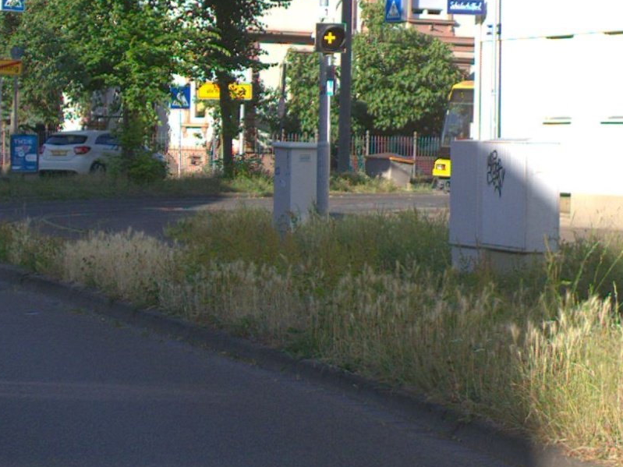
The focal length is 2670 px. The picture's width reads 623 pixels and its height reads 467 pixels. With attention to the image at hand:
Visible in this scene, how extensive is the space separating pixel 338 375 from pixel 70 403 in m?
1.75

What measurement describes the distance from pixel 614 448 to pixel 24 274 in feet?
57.2

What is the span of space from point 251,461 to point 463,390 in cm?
191

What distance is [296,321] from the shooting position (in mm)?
17717

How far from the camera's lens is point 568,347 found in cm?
1335

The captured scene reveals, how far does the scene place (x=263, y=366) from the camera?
17249 millimetres

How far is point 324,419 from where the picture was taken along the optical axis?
45.8 ft

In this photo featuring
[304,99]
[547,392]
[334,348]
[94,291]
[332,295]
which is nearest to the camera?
[547,392]

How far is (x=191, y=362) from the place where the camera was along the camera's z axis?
17.6 meters

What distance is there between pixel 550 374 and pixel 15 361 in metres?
5.94

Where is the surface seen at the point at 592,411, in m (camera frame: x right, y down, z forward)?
(1.25, 0.78, 11.93)

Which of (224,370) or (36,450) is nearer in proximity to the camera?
(36,450)

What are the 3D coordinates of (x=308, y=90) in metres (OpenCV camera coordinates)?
(-0.09, -3.87, 73.00)

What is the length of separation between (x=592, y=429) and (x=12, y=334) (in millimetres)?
8958

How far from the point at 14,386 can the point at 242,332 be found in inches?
123

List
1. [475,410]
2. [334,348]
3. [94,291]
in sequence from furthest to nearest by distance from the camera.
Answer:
[94,291] > [334,348] > [475,410]

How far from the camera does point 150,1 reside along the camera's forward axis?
65251mm

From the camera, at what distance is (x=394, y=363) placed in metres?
15.1

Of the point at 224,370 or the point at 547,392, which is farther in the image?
the point at 224,370

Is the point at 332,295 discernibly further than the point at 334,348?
Yes

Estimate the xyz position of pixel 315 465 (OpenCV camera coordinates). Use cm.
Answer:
(2, 103, 1201)

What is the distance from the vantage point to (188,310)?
811 inches

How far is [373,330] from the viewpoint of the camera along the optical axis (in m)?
15.8
